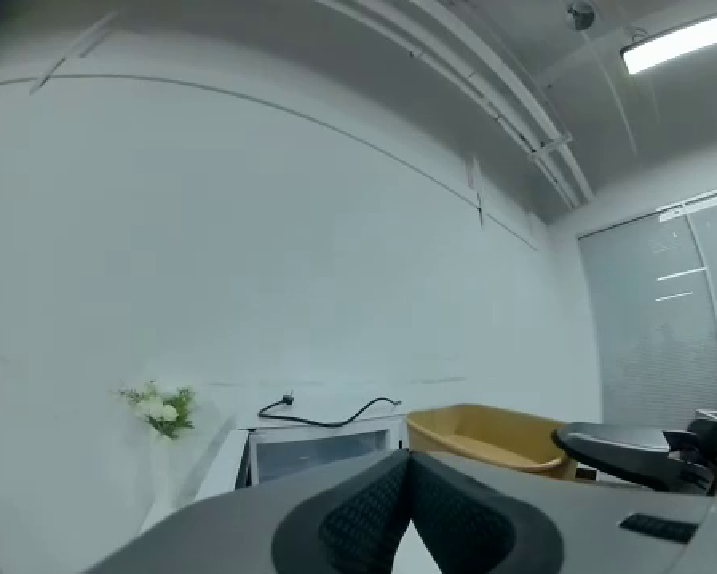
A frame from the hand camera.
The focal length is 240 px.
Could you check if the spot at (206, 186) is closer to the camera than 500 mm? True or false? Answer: False
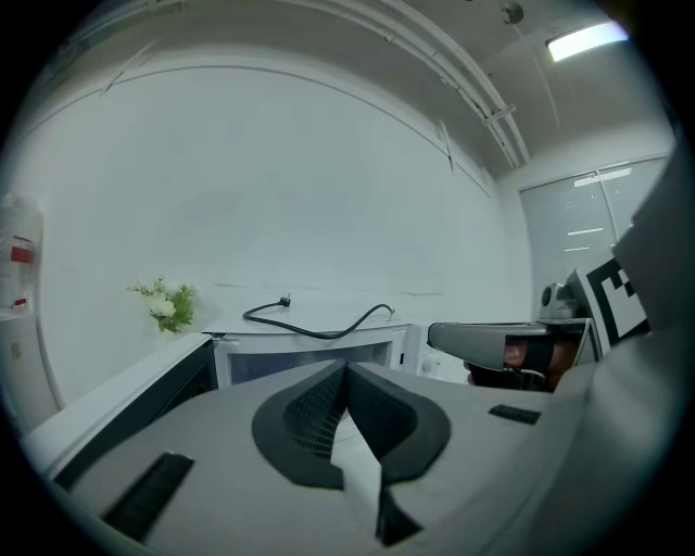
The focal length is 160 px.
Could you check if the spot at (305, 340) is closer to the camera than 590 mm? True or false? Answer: True
